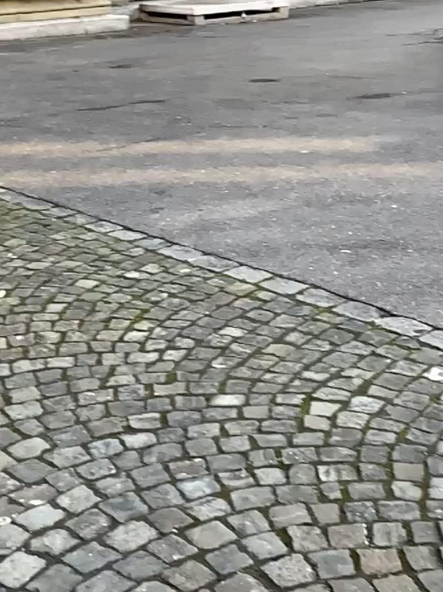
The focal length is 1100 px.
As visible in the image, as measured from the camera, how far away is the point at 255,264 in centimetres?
413

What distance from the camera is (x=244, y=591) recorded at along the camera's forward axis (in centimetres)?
222

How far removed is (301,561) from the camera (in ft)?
7.58

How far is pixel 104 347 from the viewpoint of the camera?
3433 millimetres

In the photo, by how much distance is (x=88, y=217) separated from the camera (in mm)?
4794

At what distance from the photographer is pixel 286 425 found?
114 inches

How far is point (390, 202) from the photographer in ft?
16.2

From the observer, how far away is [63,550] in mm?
2380

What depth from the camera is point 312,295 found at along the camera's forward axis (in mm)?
3796

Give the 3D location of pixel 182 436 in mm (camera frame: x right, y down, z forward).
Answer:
(-101, 363, 2864)
